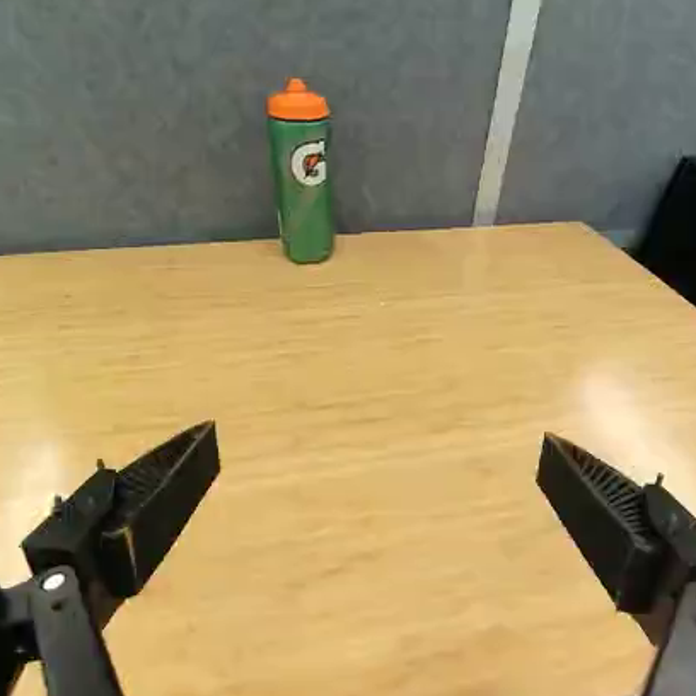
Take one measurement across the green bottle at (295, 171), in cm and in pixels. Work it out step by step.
Physical span ~ 6.5 cm
Endpoints: (273, 172), (326, 170)
Apparent span = sqrt((326 - 273)**2 + (172 - 170)**2) = 53 px
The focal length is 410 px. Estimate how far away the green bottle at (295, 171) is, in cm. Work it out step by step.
Depth = focal length * physical span / apparent span = 410 * 6.5 / 53 = 50.3 cm
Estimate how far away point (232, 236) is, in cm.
65.7
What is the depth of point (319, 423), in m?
0.38
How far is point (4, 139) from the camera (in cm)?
51.7
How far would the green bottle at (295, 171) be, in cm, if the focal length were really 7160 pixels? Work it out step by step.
Depth = focal length * physical span / apparent span = 7160 * 6.5 / 53 = 878.1 cm
